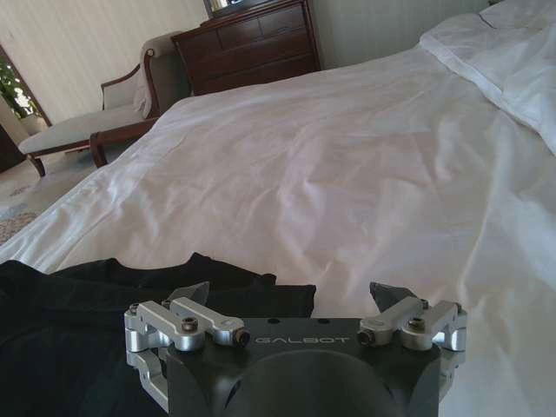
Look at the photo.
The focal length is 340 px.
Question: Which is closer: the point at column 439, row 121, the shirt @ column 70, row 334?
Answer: The shirt @ column 70, row 334.

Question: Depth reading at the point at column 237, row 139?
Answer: Roughly 92.0 cm.

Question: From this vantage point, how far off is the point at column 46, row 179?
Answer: Roughly 344.3 cm.

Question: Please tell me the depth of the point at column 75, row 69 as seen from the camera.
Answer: Roughly 359.5 cm.

